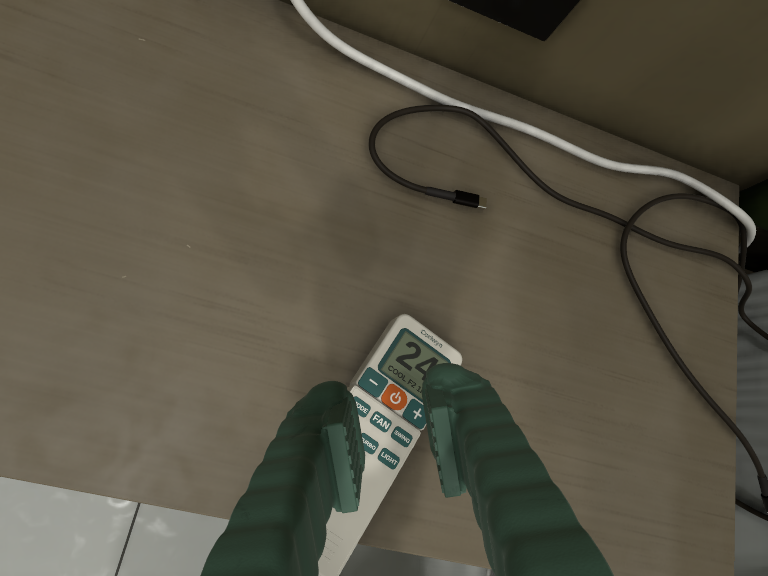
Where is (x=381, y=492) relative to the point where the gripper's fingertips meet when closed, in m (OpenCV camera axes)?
(-0.005, 0.064, 0.101)

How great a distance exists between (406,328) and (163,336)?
0.481 ft

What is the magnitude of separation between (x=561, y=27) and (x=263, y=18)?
0.209m

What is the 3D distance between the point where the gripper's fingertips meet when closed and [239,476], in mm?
142

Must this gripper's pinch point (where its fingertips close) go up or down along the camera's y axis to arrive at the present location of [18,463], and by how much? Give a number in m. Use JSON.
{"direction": "down", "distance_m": 0.037}

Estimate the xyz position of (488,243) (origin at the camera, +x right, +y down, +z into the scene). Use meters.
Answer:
(0.077, -0.033, 0.413)

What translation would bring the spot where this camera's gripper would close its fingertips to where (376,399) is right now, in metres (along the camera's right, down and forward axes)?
(-0.008, 0.012, 0.115)

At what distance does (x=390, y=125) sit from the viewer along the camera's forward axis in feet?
1.354

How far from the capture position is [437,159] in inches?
16.44

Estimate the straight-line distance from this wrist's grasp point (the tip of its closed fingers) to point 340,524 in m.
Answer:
0.122

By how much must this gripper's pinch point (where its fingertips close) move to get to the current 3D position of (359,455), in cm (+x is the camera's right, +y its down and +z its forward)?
(-1.3, 1.0, -0.7)

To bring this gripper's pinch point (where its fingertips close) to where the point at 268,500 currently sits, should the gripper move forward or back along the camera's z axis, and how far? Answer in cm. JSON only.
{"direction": "back", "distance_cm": 8.2}

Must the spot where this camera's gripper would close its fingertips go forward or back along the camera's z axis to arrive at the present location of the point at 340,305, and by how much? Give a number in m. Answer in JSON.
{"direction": "forward", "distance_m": 0.141}

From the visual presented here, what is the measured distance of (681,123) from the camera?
0.447 m

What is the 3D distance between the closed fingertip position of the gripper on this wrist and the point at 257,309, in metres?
0.156

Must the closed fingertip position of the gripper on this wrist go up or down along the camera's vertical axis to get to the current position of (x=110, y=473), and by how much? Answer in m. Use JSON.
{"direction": "down", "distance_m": 0.046}

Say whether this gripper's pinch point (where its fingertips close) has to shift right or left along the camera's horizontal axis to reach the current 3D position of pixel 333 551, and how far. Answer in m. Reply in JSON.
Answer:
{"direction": "left", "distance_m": 0.032}

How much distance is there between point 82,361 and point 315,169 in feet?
0.615

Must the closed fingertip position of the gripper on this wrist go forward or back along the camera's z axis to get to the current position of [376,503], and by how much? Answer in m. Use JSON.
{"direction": "forward", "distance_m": 0.098}

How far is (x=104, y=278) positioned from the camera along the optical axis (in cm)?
33.0
